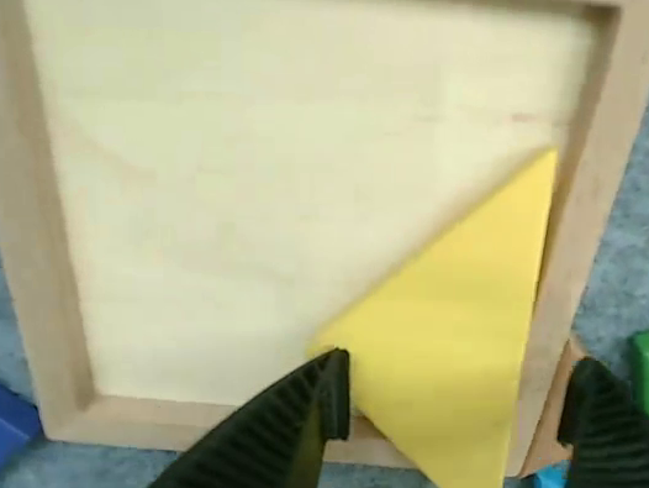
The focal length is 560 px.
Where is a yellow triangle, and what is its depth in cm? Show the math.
Pixel: (460, 361)
Opposite edges: (343, 312), (526, 344)
Apparent span = √((526 - 343)² + (344 - 312)²) = 186 px
Real span ≈ 4.1 cm
Distance from the camera = focal length · real span / apparent span = 560 · 4.1 / 186 = 12.3 cm
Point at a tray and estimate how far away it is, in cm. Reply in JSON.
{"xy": [623, 138], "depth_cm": 10.3}
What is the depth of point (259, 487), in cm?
8.5
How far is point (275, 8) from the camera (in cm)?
9.8
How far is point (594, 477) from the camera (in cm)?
8.6
